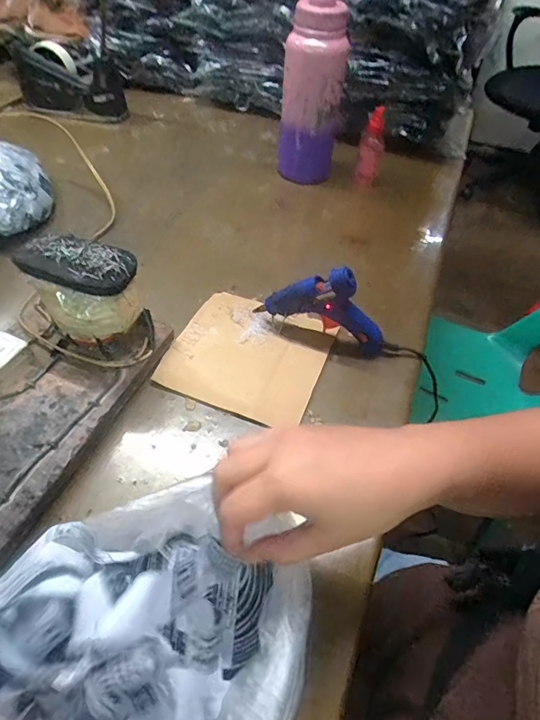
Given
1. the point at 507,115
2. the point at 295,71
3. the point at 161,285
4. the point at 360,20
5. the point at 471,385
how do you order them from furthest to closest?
the point at 507,115 > the point at 471,385 > the point at 360,20 > the point at 295,71 > the point at 161,285

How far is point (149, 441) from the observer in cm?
40.2

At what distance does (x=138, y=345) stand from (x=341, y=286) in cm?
21.3

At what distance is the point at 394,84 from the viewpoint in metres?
0.736

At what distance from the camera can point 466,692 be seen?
268mm

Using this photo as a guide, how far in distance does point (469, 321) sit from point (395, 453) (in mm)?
2003

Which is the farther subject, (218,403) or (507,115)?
(507,115)

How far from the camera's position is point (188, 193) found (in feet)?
2.257

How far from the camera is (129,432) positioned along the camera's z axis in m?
0.407

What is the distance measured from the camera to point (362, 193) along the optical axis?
71.7 cm

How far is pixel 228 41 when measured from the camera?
863 mm

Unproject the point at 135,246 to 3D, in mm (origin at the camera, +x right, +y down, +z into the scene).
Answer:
(-187, -158, 602)

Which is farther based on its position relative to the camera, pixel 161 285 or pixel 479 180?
pixel 479 180

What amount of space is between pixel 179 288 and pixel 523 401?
73.3cm

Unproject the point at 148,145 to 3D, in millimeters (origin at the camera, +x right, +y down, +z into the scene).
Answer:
(-290, -513, 1036)

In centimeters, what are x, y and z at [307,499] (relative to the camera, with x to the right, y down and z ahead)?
(1.9, 7.0, 21.8)

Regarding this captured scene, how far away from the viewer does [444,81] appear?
70.2cm

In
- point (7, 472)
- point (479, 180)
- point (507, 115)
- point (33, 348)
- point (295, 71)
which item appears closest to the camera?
point (7, 472)

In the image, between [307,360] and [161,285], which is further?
[161,285]

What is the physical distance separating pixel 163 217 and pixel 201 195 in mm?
78

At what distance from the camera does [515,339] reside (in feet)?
2.911

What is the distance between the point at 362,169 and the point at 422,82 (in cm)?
17.1

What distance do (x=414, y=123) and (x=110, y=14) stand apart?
68.2cm
